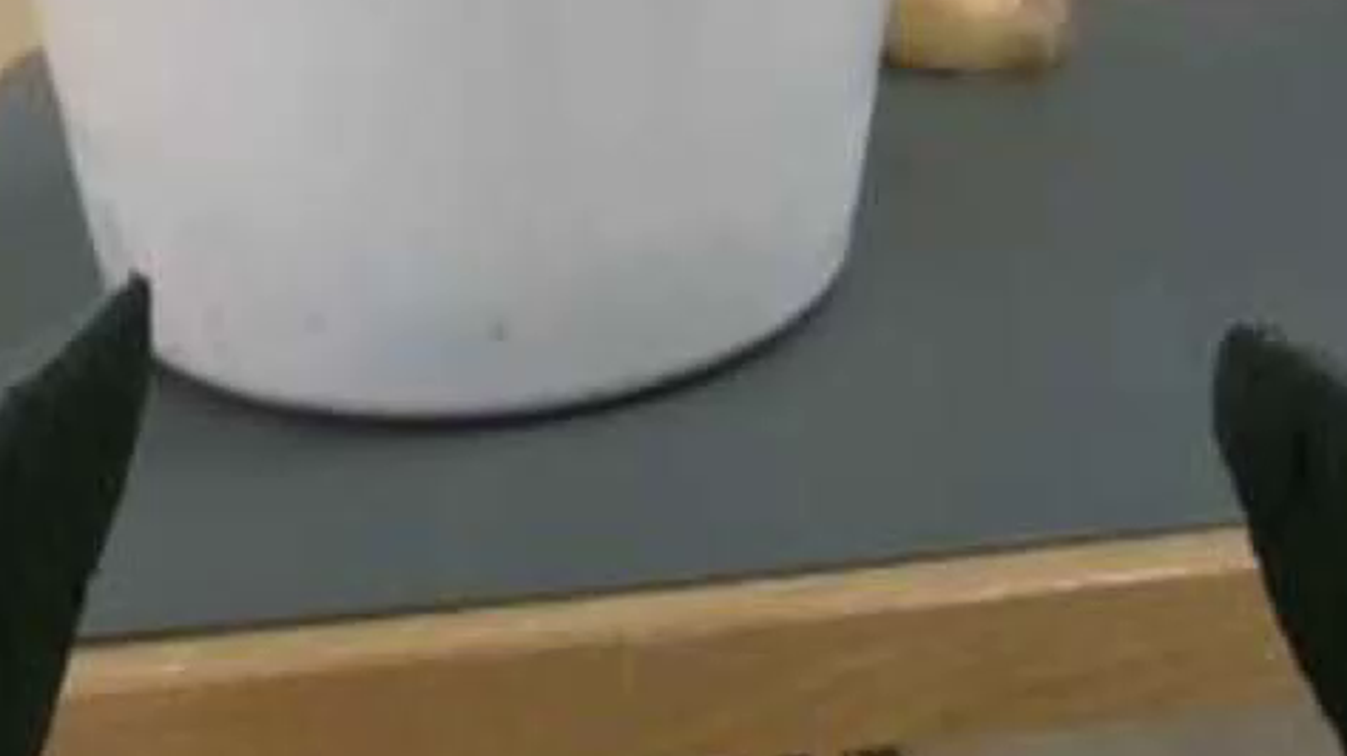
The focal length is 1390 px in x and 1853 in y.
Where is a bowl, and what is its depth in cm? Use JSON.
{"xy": [458, 66], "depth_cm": 25.5}
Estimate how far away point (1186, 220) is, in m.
0.383
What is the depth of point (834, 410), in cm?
29.9
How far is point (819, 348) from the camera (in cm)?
32.2
